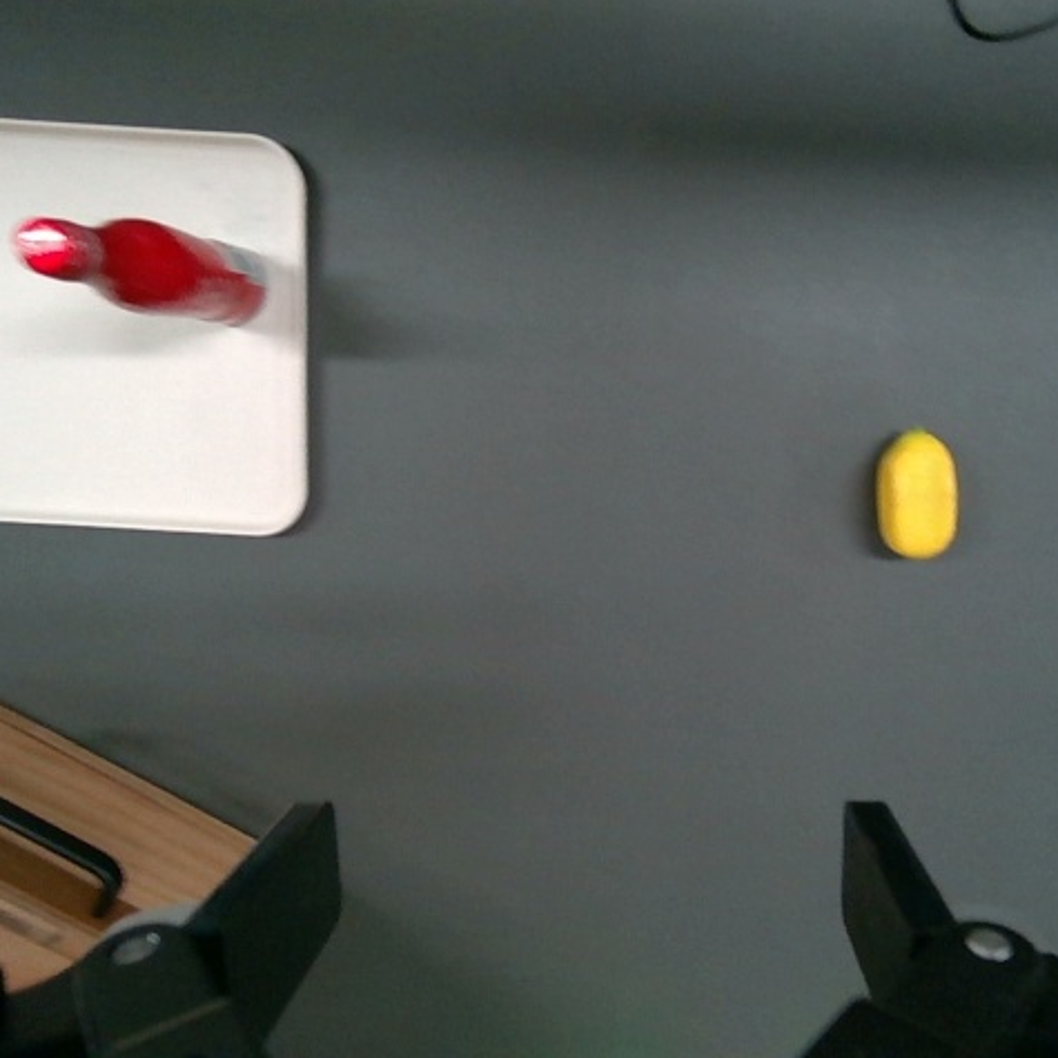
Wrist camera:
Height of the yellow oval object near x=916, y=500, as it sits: 4.8 cm
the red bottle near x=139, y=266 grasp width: 4.6 cm
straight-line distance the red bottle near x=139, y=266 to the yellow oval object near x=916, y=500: 47.6 cm
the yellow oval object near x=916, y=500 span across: 5.0 cm
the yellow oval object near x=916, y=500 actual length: 8.4 cm
